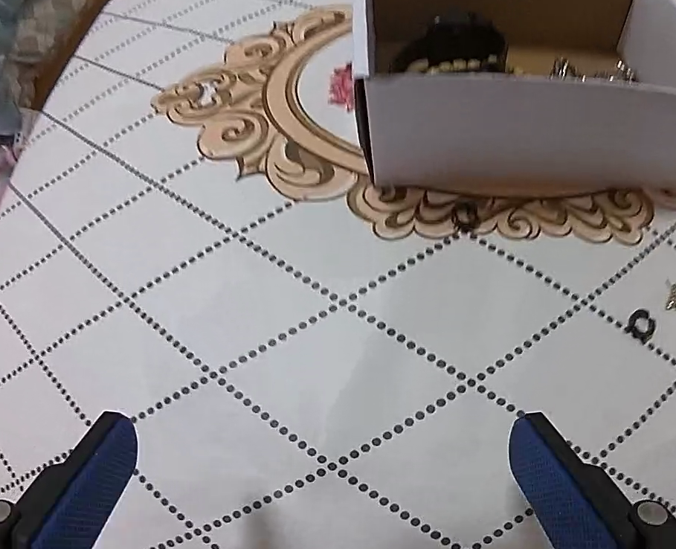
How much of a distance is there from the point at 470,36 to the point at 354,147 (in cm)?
9.4

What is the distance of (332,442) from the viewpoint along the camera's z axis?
168 millimetres

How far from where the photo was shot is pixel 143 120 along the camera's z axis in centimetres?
25.9

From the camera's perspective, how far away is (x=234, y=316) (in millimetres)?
196

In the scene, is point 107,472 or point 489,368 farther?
point 489,368

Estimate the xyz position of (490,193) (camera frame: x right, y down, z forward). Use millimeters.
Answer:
(72, -39, 206)

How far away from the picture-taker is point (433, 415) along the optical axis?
0.552ft

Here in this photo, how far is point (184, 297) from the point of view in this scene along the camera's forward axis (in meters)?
0.202

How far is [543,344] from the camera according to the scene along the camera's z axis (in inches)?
6.85

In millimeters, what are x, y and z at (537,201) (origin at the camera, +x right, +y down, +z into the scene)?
(95, -35, 202)

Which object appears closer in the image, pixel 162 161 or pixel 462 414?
pixel 462 414

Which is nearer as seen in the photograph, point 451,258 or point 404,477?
point 404,477

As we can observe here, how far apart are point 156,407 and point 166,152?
0.144 m

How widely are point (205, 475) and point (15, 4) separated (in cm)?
50.3

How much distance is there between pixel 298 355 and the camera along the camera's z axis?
0.607 feet

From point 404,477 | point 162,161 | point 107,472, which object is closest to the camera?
point 107,472

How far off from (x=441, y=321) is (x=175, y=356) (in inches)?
4.56

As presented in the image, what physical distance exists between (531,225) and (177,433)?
0.182 meters

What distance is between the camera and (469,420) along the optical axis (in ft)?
0.543

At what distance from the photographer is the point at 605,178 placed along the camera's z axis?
0.629 ft

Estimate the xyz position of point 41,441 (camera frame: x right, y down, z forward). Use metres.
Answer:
(-0.145, 0.082, 0.178)

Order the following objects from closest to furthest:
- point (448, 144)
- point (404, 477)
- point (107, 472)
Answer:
point (107, 472) → point (404, 477) → point (448, 144)

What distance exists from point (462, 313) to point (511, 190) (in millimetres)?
67
